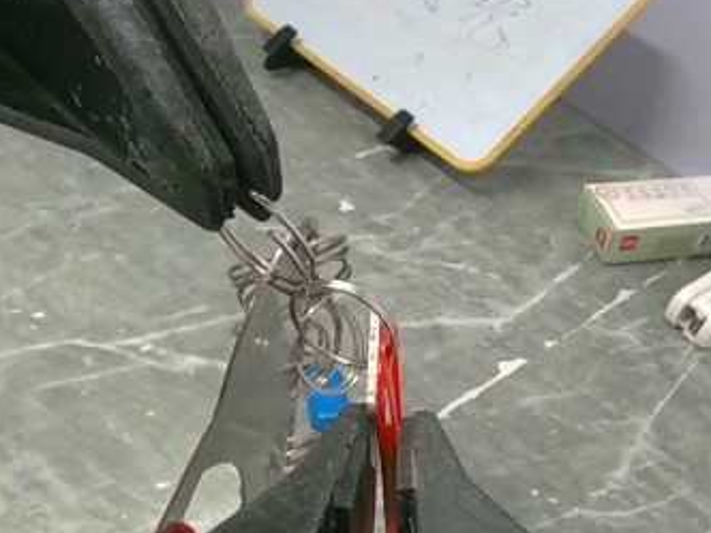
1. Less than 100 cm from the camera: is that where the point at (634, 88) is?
yes
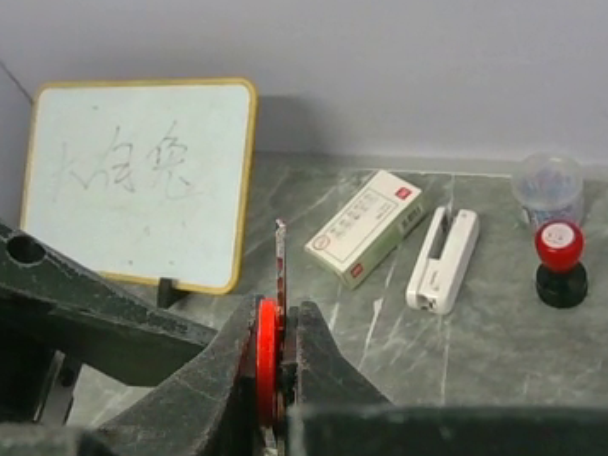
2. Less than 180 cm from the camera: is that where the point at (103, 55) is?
yes
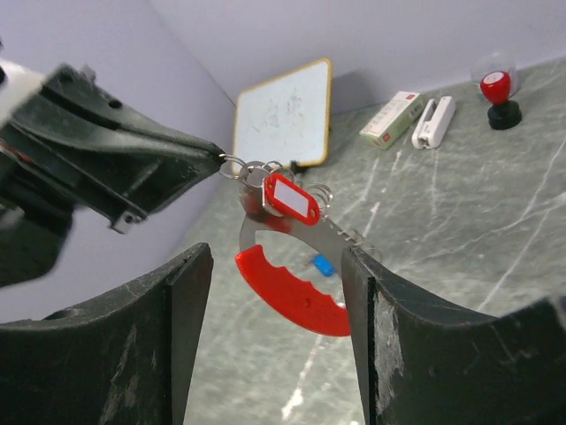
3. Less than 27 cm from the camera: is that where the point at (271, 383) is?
no
